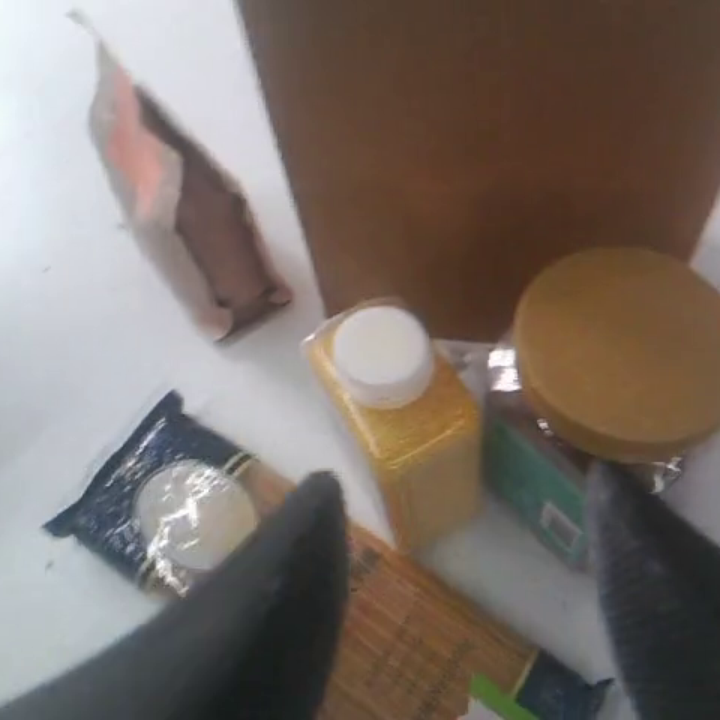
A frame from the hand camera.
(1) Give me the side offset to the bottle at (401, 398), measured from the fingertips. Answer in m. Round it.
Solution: left 0.02 m
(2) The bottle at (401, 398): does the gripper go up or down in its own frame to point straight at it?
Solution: down
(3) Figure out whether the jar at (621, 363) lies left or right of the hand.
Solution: right
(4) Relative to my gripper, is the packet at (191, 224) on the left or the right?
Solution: left
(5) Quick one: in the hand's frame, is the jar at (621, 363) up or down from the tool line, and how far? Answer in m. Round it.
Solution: down 0.04 m
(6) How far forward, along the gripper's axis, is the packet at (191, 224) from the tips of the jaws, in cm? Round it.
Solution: roughly 29 cm
